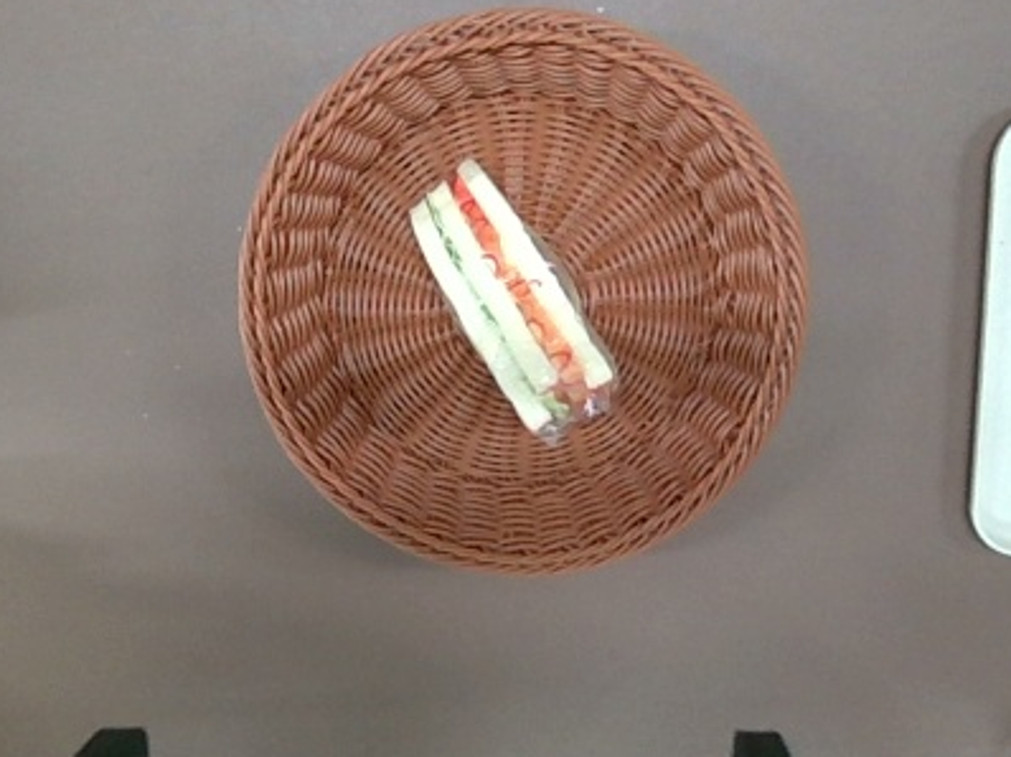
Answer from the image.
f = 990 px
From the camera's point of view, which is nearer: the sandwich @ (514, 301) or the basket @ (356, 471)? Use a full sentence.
The nearer to the camera, of the sandwich @ (514, 301) and the basket @ (356, 471), is the sandwich.

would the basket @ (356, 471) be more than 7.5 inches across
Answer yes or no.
Yes.

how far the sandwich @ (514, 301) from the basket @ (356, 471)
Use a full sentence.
In the real scene, the sandwich @ (514, 301) and the basket @ (356, 471) are separated by 14.4 centimeters, point to point.

